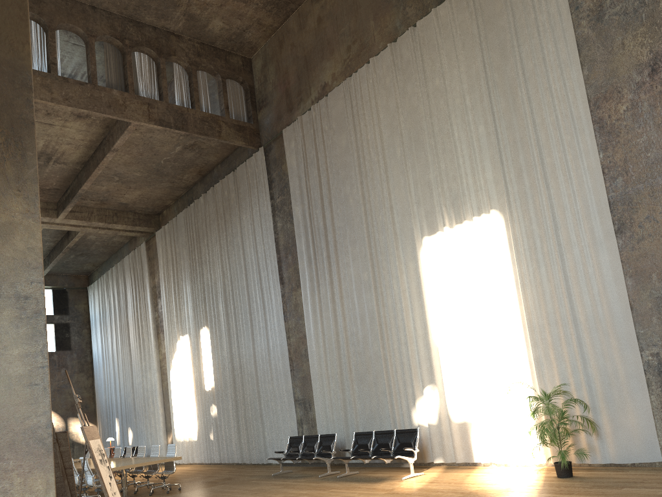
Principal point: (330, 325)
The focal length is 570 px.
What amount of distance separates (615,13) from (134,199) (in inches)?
629

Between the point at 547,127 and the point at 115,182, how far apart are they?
1402cm

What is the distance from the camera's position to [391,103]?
11.9 m

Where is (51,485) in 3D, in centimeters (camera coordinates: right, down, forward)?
(-249, 142, 506)

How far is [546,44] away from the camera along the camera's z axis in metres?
9.13

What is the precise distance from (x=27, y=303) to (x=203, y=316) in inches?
527

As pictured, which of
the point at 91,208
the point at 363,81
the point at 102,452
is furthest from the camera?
the point at 91,208

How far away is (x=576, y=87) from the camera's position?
877cm

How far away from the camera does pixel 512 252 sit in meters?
9.69

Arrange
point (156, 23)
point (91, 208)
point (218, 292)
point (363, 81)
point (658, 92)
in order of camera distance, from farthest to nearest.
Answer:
point (91, 208) → point (218, 292) → point (156, 23) → point (363, 81) → point (658, 92)

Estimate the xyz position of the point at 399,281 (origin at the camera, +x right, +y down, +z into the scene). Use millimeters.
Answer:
(1411, -892, 11647)

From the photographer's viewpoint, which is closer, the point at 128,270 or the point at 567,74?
the point at 567,74

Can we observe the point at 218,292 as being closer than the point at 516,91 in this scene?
No

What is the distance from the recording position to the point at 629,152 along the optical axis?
832 centimetres

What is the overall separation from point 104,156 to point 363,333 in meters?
8.89

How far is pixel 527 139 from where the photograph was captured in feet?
30.8

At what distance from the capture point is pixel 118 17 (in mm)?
13996

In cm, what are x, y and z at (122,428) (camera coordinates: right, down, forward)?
(-898, 442, 2447)

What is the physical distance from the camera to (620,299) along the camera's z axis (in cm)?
830

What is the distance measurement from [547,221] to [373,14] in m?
6.63

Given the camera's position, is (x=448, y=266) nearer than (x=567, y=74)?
No

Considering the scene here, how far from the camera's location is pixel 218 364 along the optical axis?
17737 mm

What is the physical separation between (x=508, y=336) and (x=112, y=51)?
38.7ft
